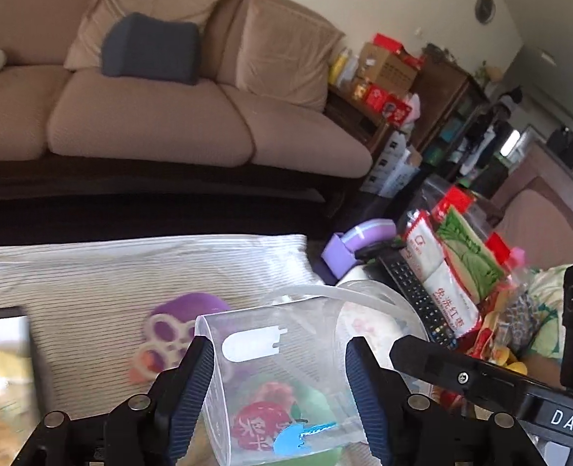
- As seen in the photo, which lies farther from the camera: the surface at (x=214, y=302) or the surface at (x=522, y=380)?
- the surface at (x=214, y=302)
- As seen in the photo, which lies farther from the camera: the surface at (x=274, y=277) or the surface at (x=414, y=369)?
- the surface at (x=274, y=277)
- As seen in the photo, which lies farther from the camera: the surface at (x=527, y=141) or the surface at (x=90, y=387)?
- the surface at (x=527, y=141)
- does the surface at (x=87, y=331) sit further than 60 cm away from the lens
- no
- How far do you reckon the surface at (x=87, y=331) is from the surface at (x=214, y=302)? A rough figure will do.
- roughly 17 cm
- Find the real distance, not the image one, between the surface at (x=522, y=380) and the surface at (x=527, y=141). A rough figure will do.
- roughly 353 cm
